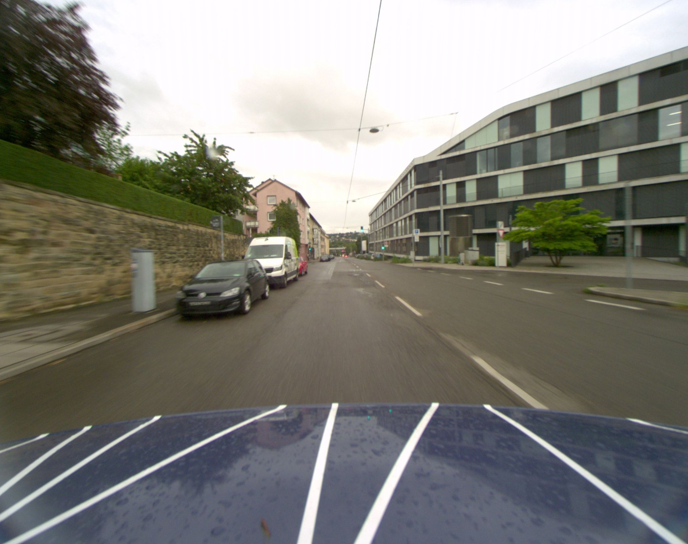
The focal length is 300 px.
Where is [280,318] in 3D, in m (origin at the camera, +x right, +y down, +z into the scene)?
(-1.71, 1.20, 7.89)

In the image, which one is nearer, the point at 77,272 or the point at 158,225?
the point at 77,272

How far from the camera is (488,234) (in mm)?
38296

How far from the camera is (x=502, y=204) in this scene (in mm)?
36177

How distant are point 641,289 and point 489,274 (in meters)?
8.75

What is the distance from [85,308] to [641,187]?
4054 cm

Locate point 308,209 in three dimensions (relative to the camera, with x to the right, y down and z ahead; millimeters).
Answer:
(-7895, -13609, 63618)

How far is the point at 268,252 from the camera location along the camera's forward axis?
15.0 metres

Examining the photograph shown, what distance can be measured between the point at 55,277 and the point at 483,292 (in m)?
14.6

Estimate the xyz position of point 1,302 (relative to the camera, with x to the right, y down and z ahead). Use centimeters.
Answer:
(-755, 67, 635)

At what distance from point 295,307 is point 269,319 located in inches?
69.6

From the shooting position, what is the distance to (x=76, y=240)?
8299 millimetres

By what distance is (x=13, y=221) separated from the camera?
21.9ft

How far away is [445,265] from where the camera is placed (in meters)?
33.0

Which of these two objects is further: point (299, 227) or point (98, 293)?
point (299, 227)

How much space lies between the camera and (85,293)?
843 centimetres

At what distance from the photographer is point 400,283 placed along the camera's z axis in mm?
17194

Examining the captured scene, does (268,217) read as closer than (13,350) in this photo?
No

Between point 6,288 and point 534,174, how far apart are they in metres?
42.6

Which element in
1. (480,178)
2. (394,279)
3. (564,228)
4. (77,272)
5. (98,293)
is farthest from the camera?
(480,178)

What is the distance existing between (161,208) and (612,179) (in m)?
39.8

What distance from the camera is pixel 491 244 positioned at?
3861 cm

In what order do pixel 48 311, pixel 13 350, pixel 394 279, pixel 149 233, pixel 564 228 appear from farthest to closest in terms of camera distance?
pixel 564 228 > pixel 394 279 > pixel 149 233 > pixel 48 311 > pixel 13 350
